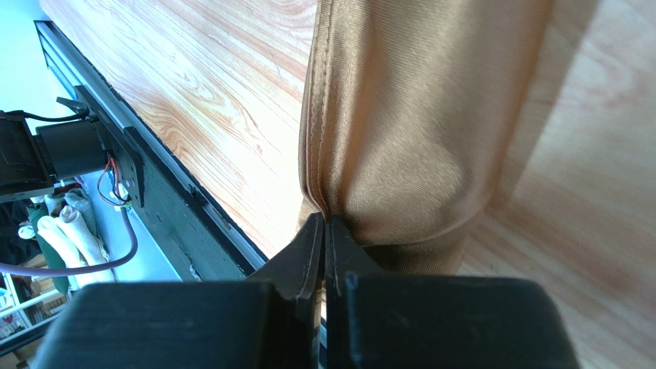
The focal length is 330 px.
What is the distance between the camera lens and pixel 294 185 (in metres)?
0.18

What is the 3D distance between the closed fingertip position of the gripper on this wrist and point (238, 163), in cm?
8.7

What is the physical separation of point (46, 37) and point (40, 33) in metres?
0.06

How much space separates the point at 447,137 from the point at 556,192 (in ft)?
0.11

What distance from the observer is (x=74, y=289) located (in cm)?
78.8

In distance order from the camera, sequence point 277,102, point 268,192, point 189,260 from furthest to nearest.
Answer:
point 189,260, point 268,192, point 277,102

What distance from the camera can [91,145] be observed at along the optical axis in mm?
380

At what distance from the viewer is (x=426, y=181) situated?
0.11 m

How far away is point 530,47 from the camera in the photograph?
8.4 cm

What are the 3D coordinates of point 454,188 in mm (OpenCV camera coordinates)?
(43, 2, 107)

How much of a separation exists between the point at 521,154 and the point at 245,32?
0.448 ft

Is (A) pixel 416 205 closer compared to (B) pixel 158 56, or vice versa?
(A) pixel 416 205

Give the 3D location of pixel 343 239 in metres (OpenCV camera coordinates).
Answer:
(0.007, 0.019, 0.110)

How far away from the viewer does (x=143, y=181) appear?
36.1cm

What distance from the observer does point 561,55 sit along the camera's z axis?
8.1 centimetres

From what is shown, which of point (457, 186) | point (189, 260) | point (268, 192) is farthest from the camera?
point (189, 260)

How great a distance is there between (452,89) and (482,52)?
1.3 cm

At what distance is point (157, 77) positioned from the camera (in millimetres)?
259

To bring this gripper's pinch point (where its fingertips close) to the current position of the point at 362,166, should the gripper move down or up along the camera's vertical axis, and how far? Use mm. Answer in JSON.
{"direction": "up", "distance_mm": 24}

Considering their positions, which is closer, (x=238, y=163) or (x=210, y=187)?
(x=238, y=163)

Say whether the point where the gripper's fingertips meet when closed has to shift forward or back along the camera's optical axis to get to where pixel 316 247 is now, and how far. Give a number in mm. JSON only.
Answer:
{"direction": "back", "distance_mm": 47}

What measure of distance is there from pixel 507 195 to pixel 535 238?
0.049 feet

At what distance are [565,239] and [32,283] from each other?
4.77m

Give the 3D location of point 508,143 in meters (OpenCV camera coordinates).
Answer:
(0.054, -0.012, 0.096)

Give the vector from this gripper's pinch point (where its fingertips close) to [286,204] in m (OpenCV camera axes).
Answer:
(-0.021, -0.005, 0.037)

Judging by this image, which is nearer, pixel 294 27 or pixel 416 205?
pixel 416 205

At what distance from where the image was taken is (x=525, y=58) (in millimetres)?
85
